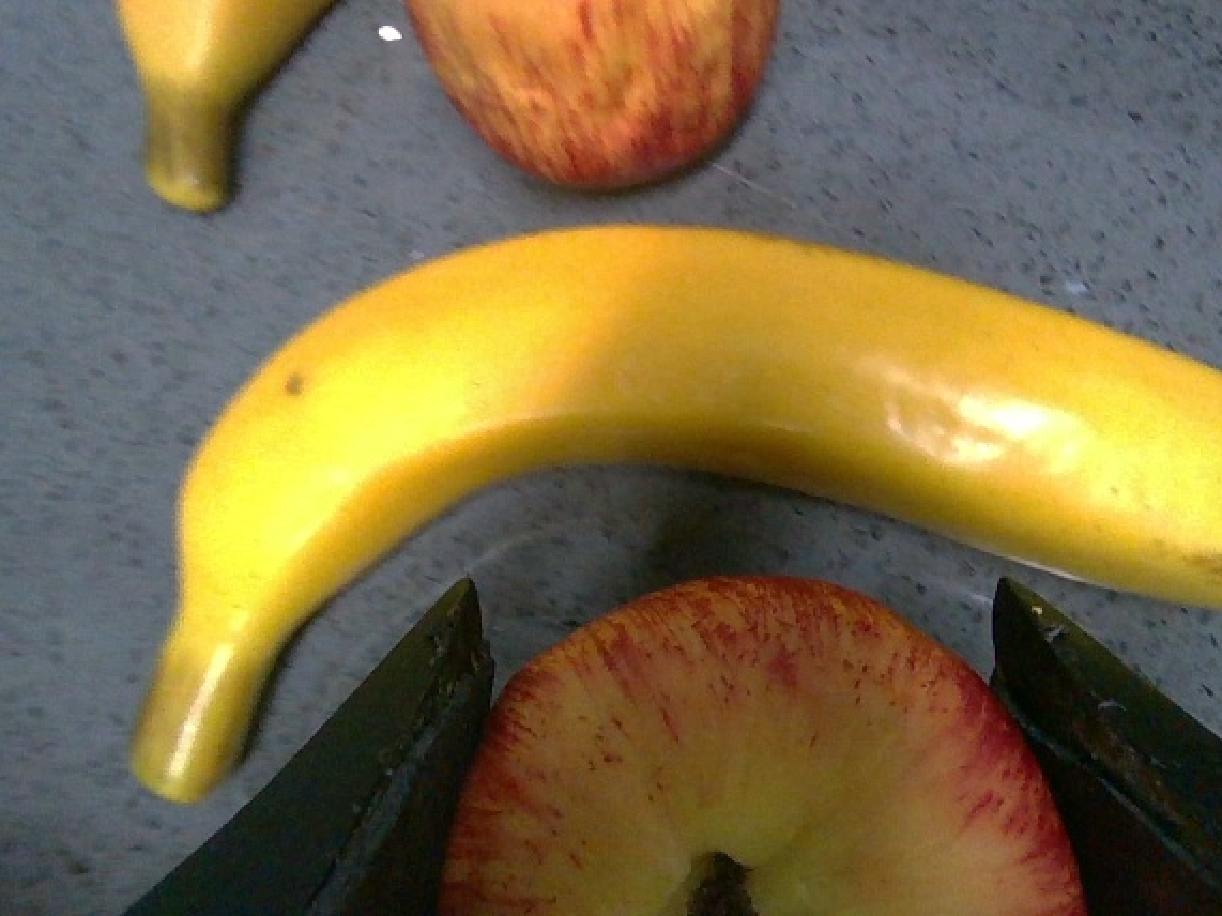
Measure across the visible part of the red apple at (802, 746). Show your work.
Physical span ≈ 5.1 cm
Edges: (482, 746), (1026, 746)
Apparent span = 1026 − 482 = 544 px
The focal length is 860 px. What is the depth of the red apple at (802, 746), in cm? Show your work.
Distance from the camera = focal length × physical span ÷ apparent span = 860 × 5.1 ÷ 544 = 8.1 cm
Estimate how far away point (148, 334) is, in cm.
18.7
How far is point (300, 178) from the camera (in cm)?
19.6
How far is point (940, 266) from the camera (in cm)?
16.5
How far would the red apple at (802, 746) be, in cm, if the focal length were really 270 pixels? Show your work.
Distance from the camera = focal length × physical span ÷ apparent span = 270 × 5.1 ÷ 544 = 2.5 cm
